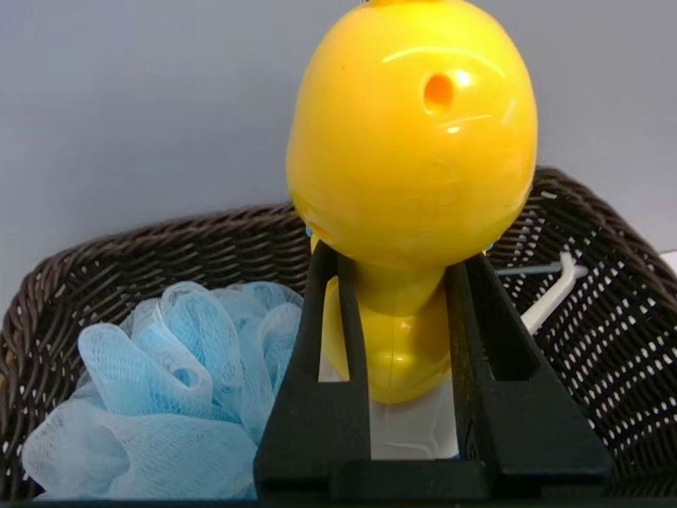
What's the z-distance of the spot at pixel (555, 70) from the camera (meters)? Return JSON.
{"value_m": 0.220}
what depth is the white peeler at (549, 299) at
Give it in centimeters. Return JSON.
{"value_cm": 23.3}
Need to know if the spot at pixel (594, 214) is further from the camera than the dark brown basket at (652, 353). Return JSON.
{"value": true}
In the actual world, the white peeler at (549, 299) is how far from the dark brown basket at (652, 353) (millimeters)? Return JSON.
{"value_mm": 52}
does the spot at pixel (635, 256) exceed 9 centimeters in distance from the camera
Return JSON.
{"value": true}
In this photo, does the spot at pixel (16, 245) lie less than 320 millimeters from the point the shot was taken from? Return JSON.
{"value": true}
